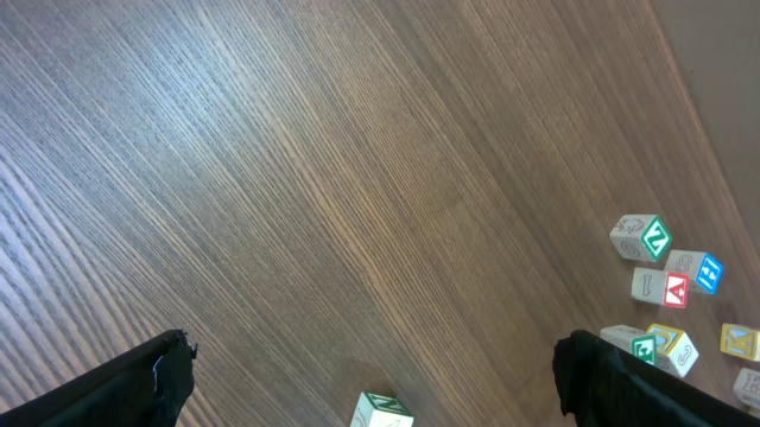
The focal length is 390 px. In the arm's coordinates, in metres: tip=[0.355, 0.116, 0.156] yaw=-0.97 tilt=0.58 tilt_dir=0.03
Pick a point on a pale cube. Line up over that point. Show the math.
Pale cube: pixel (692, 262)
Where the gripper would land: (293, 271)
Gap right in the picture ≈ 0.354 m
Gap up in the picture ≈ -0.002 m
Picture right, in the arm's axes = (cos(yaw), sin(yaw)) = (cos(-0.97), sin(-0.97)) = (0.565, -0.825)
Picture up, in the arm's axes = (-sin(yaw), cos(yaw)) = (0.825, 0.565)
Move = gap right × picture right + gap up × picture up = 0.354 × (0.565, -0.825) + (-0.002) × (0.825, 0.565) = (0.198, -0.293) m
Goal = tip + move = (0.355, 0.116) + (0.198, -0.293) = (0.553, -0.177) m
Distance to move = √(0.198² + (-0.293)²) = 0.354 m
Already lined up (within 0.02 m)? 0.354 ≥ 0.02, so no
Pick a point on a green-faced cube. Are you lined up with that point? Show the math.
Green-faced cube: pixel (629, 338)
Where the gripper would land: (293, 271)
Gap right in the picture ≈ 0.270 m
Gap up in the picture ≈ -0.063 m
Picture right, in the arm's axes = (cos(yaw), sin(yaw)) = (cos(-0.97), sin(-0.97)) = (0.565, -0.825)
Picture up, in the arm's axes = (-sin(yaw), cos(yaw)) = (0.825, 0.565)
Move = gap right × picture right + gap up × picture up = 0.270 × (0.565, -0.825) + (-0.063) × (0.825, 0.565) = (0.101, -0.258) m
Goal = tip + move = (0.355, 0.116) + (0.101, -0.258) = (0.456, -0.142) m
Distance to move = √(0.101² + (-0.258)²) = 0.277 m
Lined up (within 0.02 m)? 0.277 ≥ 0.02, so no
